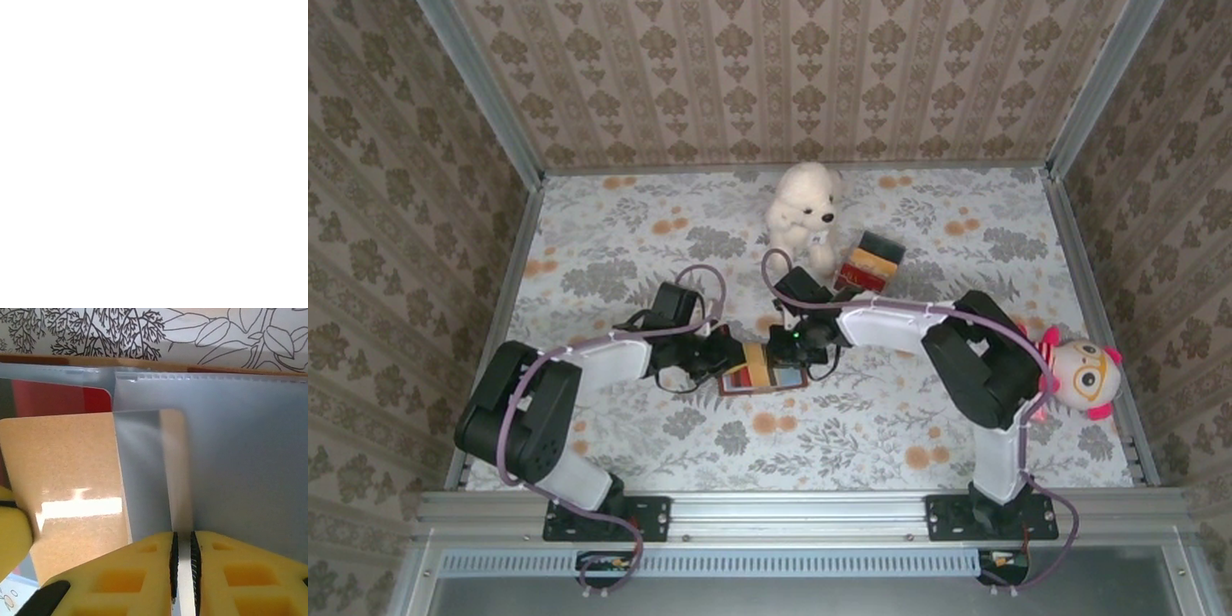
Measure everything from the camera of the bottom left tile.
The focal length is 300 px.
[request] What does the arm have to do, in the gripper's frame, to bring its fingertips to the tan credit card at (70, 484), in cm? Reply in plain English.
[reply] Approximately 3.4 cm to the left, 1.8 cm up and 0.6 cm forward.
